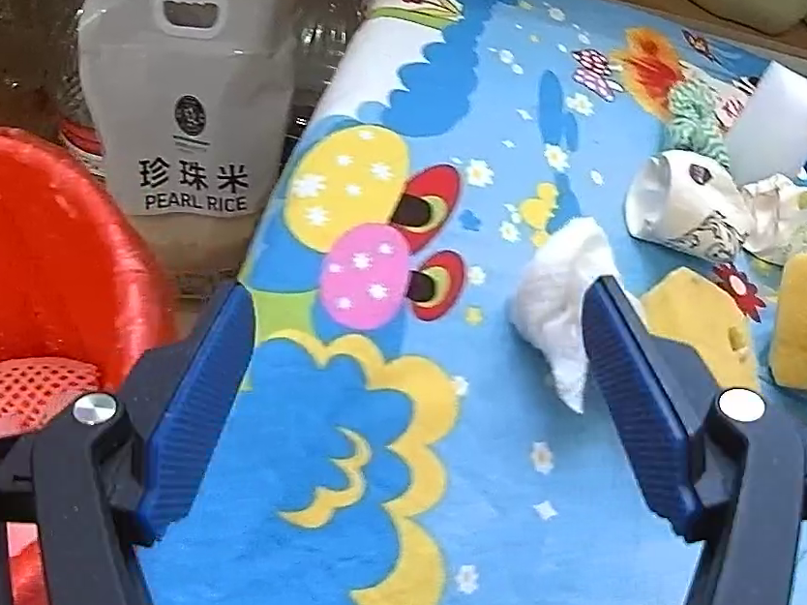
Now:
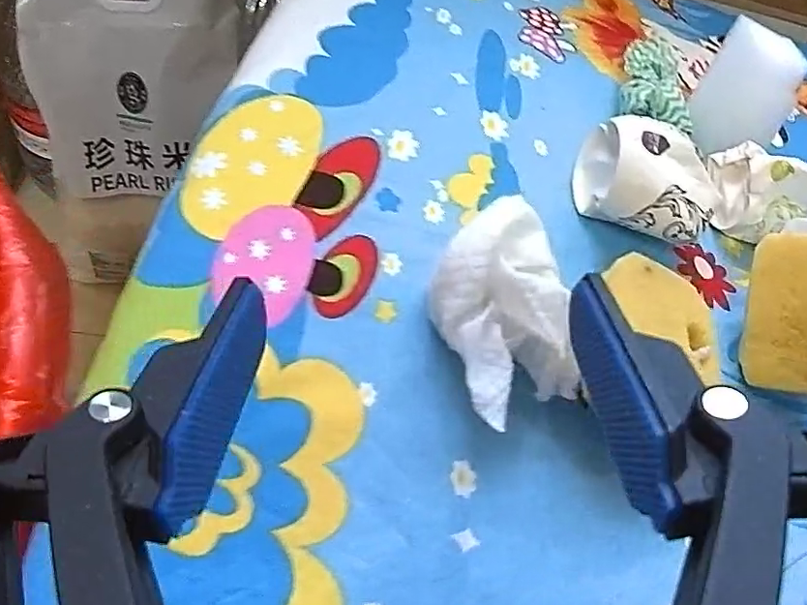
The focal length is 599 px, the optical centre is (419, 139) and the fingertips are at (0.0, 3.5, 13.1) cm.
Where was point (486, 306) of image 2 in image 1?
[565, 310]
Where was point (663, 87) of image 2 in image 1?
[703, 125]
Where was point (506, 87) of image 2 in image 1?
[565, 123]
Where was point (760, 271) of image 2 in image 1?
[787, 287]
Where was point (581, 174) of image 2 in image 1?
[633, 201]
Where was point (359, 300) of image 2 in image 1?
[450, 306]
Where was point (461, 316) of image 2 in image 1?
[544, 317]
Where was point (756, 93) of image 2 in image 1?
[784, 132]
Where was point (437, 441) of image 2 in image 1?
[521, 426]
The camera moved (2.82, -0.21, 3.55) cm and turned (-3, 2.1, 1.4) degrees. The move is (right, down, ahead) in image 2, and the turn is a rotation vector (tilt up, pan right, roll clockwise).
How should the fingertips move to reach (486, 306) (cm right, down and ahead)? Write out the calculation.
Match in image 1: (565, 310)
Lens distortion: too large to triangulate
Depth by eye ≈ 18.9 cm
Right of the camera ≈ 2.2 cm
Down from the camera ≈ 5.4 cm
Offset = (right, down, depth) − fingertips = (2.2, 5.4, 18.9) − (0.0, 3.5, 13.1) = (2.2, 1.9, 5.8) cm
Between the fingers? no
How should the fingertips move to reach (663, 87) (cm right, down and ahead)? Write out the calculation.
Match in image 1: (703, 125)
Lens distortion: too large to triangulate
Depth by eye ≈ 31.3 cm
Right of the camera ≈ 13.6 cm
Down from the camera ≈ -2.9 cm
Offset = (right, down, depth) − fingertips = (13.6, -2.9, 31.3) − (0.0, 3.5, 13.1) = (13.6, -6.4, 18.2) cm
Between the fingers? no
